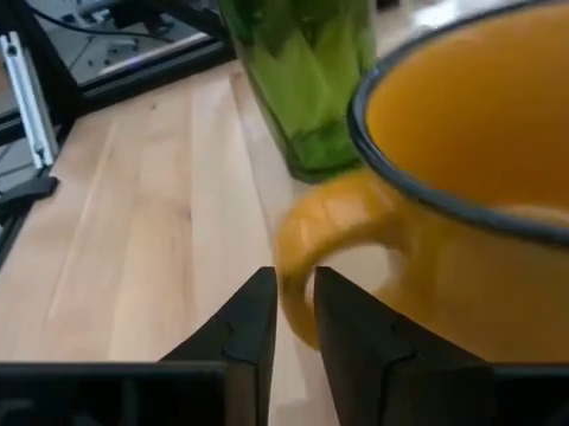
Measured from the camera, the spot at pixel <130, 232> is 255 mm away.
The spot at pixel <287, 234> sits 112 mm from the camera.
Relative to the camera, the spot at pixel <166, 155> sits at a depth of 325 mm.
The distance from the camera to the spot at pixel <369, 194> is 105 mm.
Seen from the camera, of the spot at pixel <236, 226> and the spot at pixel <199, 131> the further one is the spot at pixel <199, 131>.
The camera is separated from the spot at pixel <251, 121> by 332 mm.
